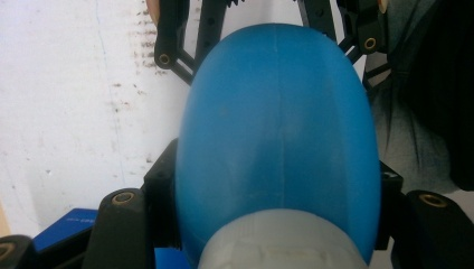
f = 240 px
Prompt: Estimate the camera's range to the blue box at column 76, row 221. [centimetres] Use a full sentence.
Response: Looking through the camera, the blue box at column 76, row 221 is about 32.8 centimeters away.

